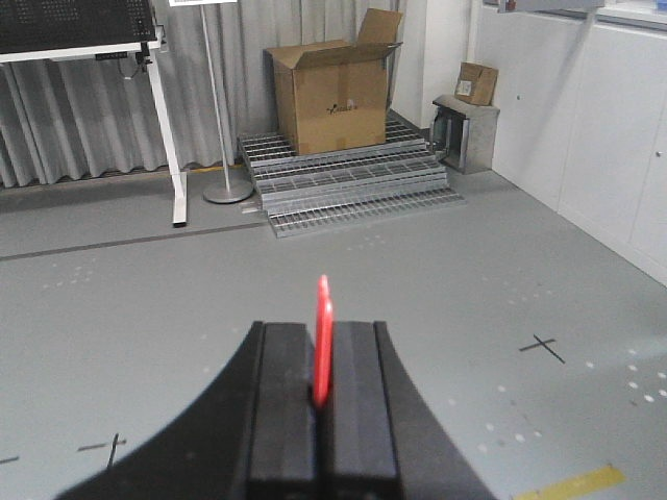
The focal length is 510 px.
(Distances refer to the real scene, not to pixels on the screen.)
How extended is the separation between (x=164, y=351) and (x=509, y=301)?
1.178 m

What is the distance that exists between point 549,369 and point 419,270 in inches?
24.23

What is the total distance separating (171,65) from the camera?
2.762m

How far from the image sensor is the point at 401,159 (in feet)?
8.639

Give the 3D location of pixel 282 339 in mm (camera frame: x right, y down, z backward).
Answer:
(-8, 25, -114)

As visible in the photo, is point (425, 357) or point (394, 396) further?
point (425, 357)

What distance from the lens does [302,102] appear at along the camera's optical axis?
96.69 inches

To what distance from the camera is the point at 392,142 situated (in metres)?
2.697

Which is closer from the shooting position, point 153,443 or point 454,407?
point 153,443

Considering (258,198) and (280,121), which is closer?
(258,198)

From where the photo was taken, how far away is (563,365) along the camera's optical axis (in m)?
1.531

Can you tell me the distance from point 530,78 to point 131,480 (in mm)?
2657

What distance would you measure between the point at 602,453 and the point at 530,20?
1866 mm

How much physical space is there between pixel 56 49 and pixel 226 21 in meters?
0.980

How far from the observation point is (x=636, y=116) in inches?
73.71

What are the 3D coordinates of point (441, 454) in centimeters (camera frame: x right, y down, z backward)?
(1.9, 3.6, -8.1)

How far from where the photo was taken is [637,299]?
1.787m

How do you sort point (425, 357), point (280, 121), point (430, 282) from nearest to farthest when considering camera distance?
1. point (425, 357)
2. point (430, 282)
3. point (280, 121)

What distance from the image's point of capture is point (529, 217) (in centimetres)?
235.1

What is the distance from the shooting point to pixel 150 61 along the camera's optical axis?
218.1 centimetres

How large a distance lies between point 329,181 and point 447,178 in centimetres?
68.9

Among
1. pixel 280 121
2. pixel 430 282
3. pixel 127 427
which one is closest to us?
pixel 127 427

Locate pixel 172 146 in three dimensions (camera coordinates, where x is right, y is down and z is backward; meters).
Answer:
(-0.717, -0.392, -2.491)
